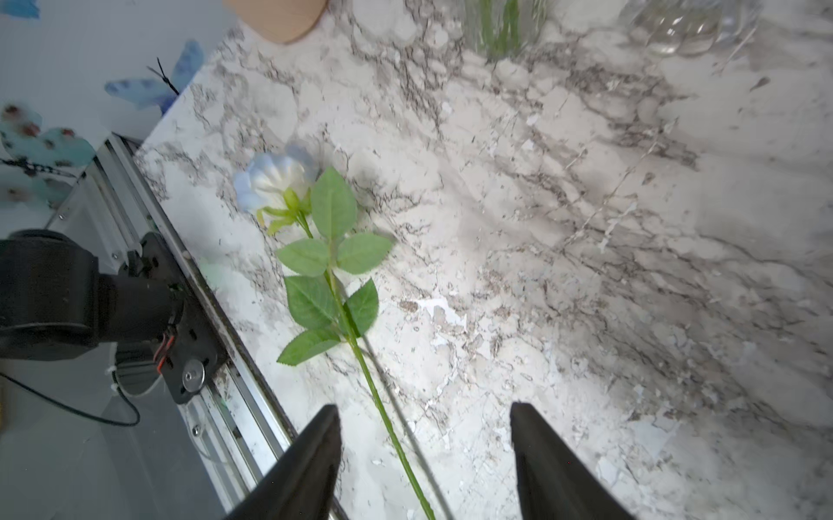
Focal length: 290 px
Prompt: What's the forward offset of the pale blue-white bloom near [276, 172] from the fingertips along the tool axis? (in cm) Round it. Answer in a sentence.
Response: In the pointing direction, the distance still to close between the jaws and the pale blue-white bloom near [276, 172] is 19 centimetres.

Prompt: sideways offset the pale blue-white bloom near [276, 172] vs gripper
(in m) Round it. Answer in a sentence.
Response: Seen from the wrist camera, the pale blue-white bloom near [276, 172] is offset from the fingertips by 0.12 metres to the left.

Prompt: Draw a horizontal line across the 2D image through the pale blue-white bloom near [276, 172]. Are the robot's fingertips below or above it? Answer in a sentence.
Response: In the 2D image, the robot's fingertips are below the pale blue-white bloom near [276, 172].

